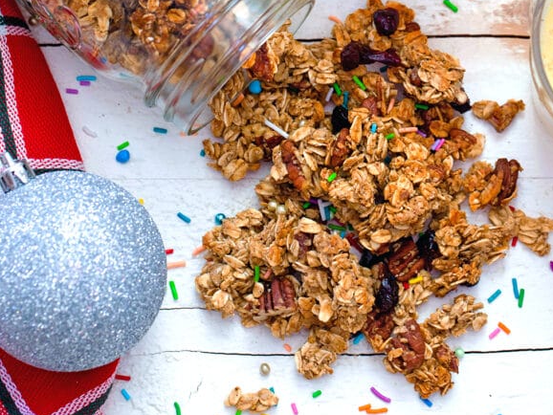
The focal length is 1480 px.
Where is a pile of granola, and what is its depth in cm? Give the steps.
Position in the image: (361, 197)
Endpoints: (346, 17), (423, 397)
Size in the image = sqrt((423 - 346)^2 + (397 - 17)^2) = 388 px
Real size ≈ 16.1 cm
Distance from the camera = focal length * real size / size in the image = 1480 * 16.1 / 388 = 61.4 cm
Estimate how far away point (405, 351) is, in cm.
61.1
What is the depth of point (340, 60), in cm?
62.2
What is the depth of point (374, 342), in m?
0.613
